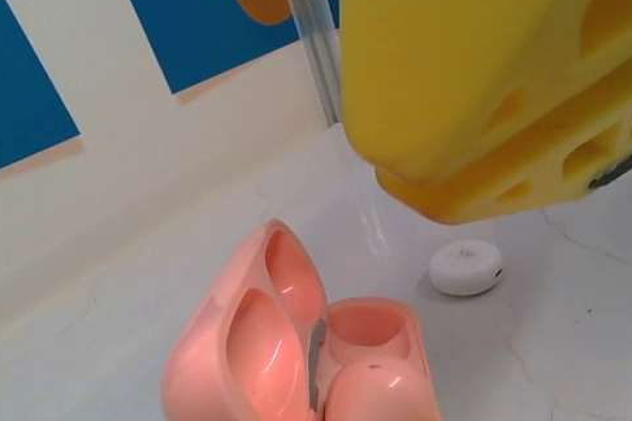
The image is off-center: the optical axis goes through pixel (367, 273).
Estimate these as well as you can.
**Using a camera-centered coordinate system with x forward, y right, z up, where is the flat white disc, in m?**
[0.329, 0.064, 0.003]

